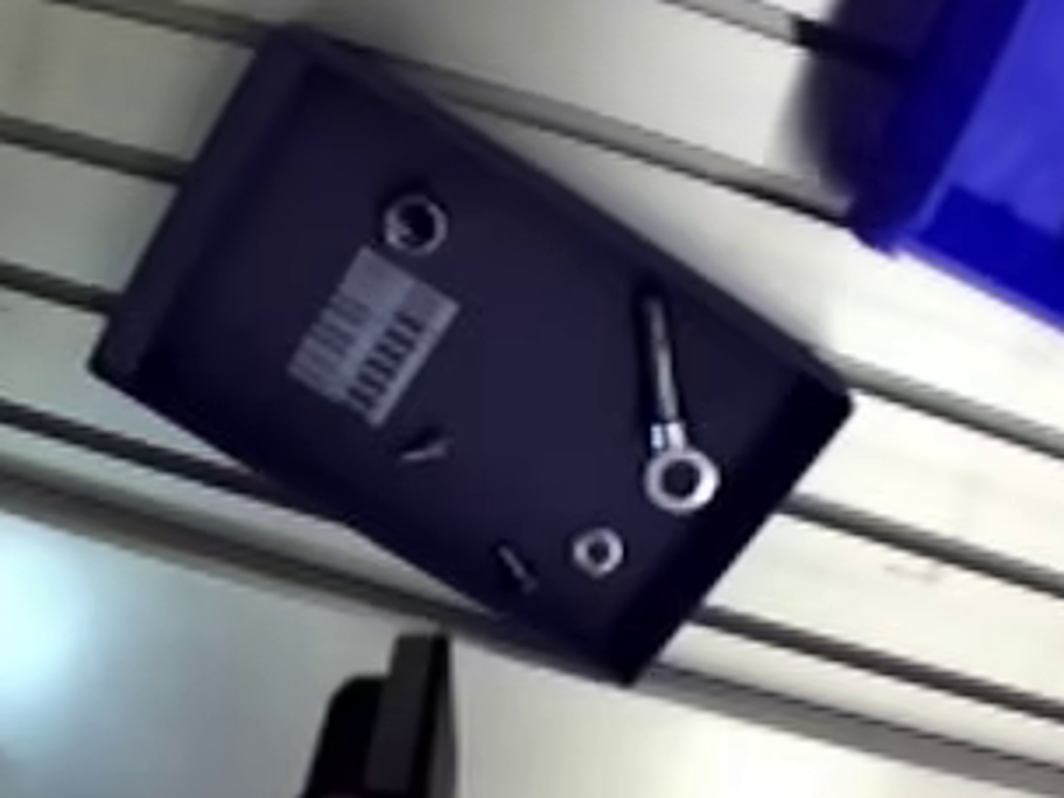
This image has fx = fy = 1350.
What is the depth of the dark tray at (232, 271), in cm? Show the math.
Actual span ≈ 21.0 cm
Opposite edges: (183, 182), (751, 541)
Span in the image = √((751 − 183)² + (541 − 182)²) = 672 px
Distance from the camera = focal length × actual span ÷ span in the image = 1350 × 21.0 ÷ 672 = 42.2 cm
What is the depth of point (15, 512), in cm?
45.0
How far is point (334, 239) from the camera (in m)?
0.413
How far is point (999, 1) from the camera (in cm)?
33.1
